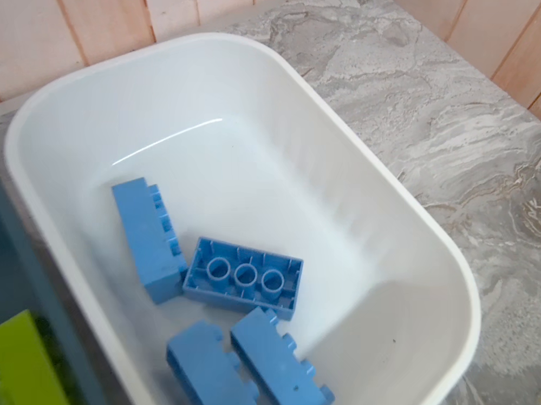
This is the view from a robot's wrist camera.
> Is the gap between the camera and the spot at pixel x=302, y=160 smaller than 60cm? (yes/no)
yes
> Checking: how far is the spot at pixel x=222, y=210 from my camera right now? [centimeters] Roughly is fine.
approximately 26cm
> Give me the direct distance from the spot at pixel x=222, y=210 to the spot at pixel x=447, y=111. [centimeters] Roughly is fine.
approximately 23cm
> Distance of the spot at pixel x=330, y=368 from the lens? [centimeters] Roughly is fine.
approximately 21cm
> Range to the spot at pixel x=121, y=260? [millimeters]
approximately 231mm
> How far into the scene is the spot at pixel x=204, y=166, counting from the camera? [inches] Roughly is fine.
approximately 11in
